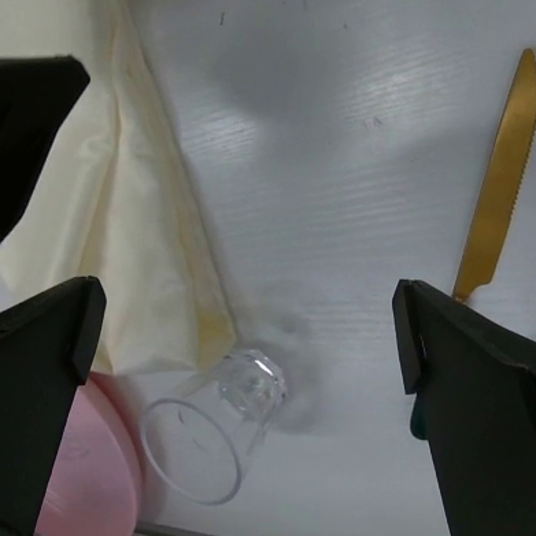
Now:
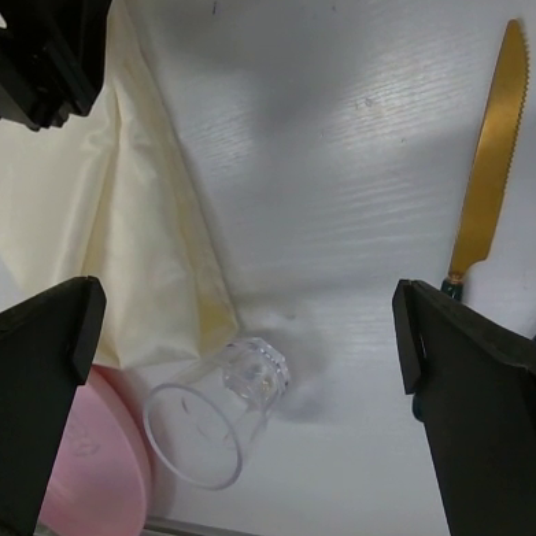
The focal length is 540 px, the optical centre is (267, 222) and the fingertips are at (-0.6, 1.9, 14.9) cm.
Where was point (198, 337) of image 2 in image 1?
[195, 349]
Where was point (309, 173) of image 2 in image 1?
[313, 189]
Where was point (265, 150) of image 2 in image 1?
[269, 163]
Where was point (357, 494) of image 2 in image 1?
[352, 504]
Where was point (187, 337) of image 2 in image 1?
[184, 348]
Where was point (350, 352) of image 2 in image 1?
[348, 368]
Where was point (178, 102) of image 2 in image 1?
[181, 112]
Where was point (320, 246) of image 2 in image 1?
[321, 262]
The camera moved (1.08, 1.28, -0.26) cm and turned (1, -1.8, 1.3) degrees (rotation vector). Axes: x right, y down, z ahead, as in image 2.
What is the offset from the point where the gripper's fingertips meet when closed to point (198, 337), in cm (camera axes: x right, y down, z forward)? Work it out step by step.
Match in image 1: (195, 349)
Lens distortion: small
Corrected for the turn = (195, 349) rotated by (-1, 1.8, -1.3) degrees = (215, 360)
Disparity in y = 360 - 337 = 23 px
Pixels from centre = 360 - 222 = 138 px
Depth = (focal length * move down - pixels from centre * move ahead) / disparity = (540 * 1.28 - 138 * (-0.26)) / 23 = (691.2 - (-35.88)) / 23 = 727.08 / 23 = 31.6 cm
Right of the camera = (x - centre x) * depth / focal length = (198 - 267) * 31.6 / 540 = -4.0 cm
Down from the camera = (y - centre y) * depth / focal length = (337 - 222) * 31.6 / 540 = 6.7 cm
From the fingertips = (right, down, depth) - fingertips = (-4.0, 6.7, 31.6) - (-0.6, 1.9, 14.9) = (-3.4, 4.8, 16.7) cm
Would closing now pinch that exact spot? no
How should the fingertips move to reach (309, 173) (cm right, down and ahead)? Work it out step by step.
Match in image 1: (313, 189)
Lens distortion: small
Corrected for the turn = (313, 189) rotated by (-1, 1.8, -1.3) degrees = (329, 197)
Disparity in y = 197 - 173 = 24 px
Pixels from centre = 197 - 222 = -25 px
Depth = (focal length * move down - pixels from centre * move ahead) / disparity = (540 * 1.28 - (-25) * (-0.26)) / 24 = (691.2 - 6.5) / 24 = 684.7 / 24 = 28.5 cm
Right of the camera = (x - centre x) * depth / focal length = (309 - 267) * 28.5 / 540 = 2.2 cm
Down from the camera = (y - centre y) * depth / focal length = (173 - 222) * 28.5 / 540 = -2.6 cm
From the fingertips = (right, down, depth) - fingertips = (2.2, -2.6, 28.5) - (-0.6, 1.9, 14.9) = (2.8, -4.5, 13.6) cm
Would closing now pinch that exact spot? no
